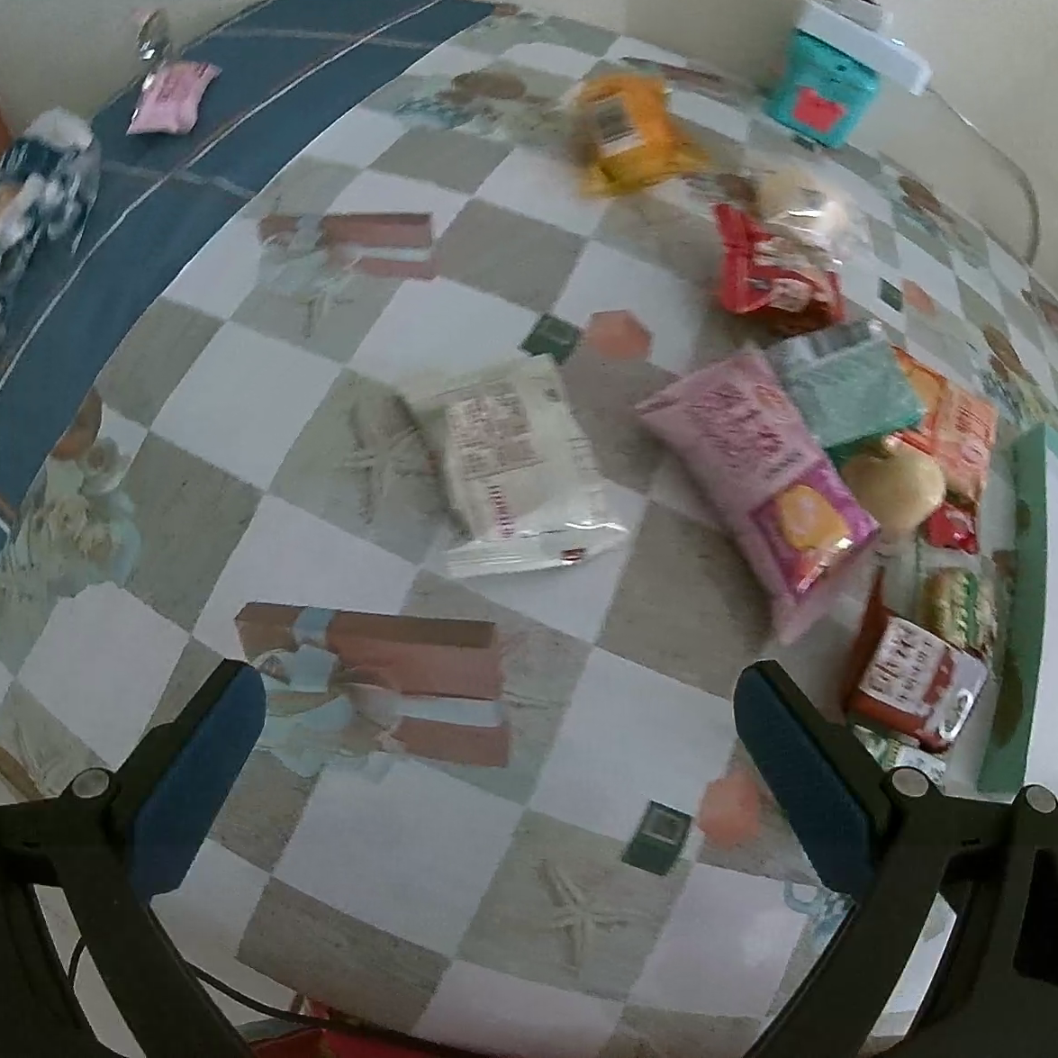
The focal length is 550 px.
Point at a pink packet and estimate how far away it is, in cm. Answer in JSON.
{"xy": [727, 418], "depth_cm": 19.1}
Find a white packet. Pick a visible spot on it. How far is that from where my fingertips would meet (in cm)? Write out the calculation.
Where the fingertips would meet: at (496, 649), depth ~ 13.1 cm
White packet: at (522, 478), depth ~ 18.9 cm
Ahead = object depth - fingertip depth = 18.9 - 13.1 = 5.8 cm
Right of the fingertips ~ 0.9 cm
Down from the fingertips ~ -4.4 cm
Distance = sqrt(ahead**2 + right**2 + down**2) = sqrt(5.8**2 + 0.9**2 + (-4.4)**2) = 7.3 cm
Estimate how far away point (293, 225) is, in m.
0.248
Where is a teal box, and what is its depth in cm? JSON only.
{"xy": [822, 96], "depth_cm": 29.8}
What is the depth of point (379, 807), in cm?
16.3
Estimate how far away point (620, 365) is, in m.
0.233
